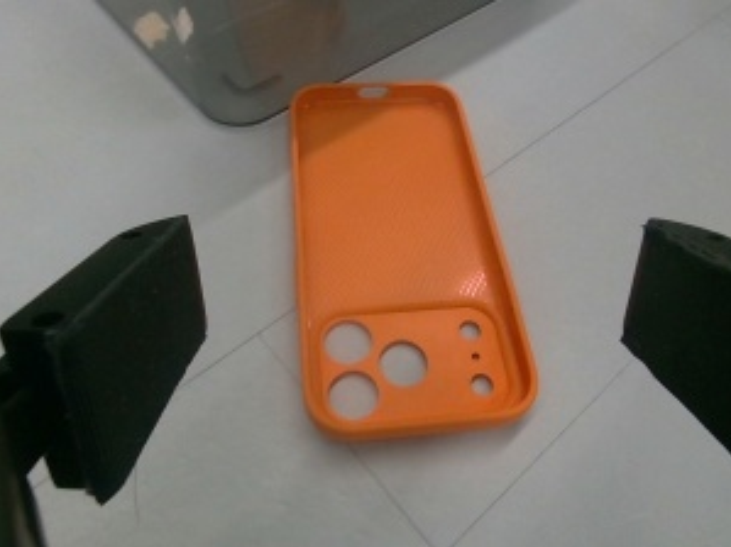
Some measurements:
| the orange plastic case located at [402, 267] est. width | 3.0in |
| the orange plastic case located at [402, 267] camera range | 7.9in |
